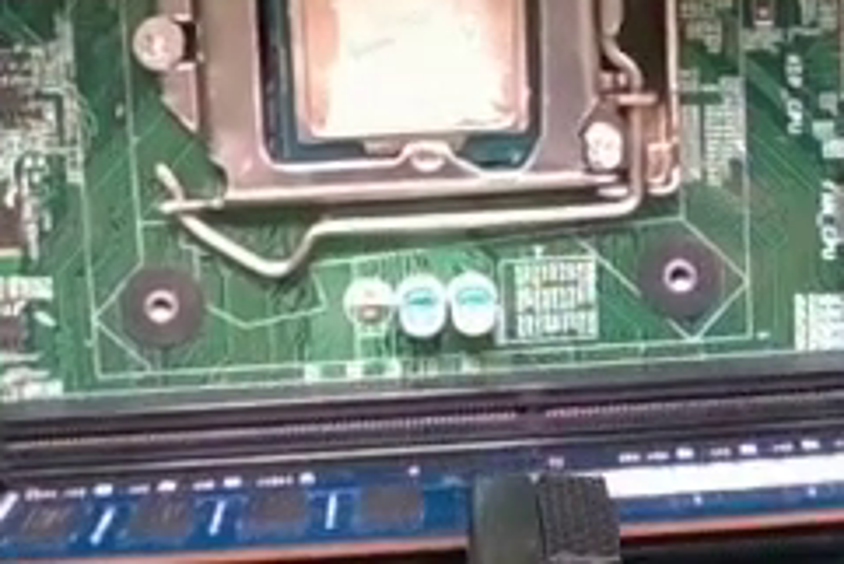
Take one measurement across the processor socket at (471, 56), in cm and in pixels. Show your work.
True span ≈ 7.3 cm
Endpoints: (162, 84), (675, 39)
Apparent span = √((675 − 162)² + (84 − 39)²) = 515 px
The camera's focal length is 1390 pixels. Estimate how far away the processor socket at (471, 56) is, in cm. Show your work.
Distance = focal length × true span ÷ apparent span = 1390 × 7.3 ÷ 515 = 19.7 cm
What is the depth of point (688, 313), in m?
0.20
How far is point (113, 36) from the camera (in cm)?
19.6
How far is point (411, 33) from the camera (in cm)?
19.3
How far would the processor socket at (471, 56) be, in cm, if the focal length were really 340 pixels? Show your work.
Distance = focal length × true span ÷ apparent span = 340 × 7.3 ÷ 515 = 4.8 cm
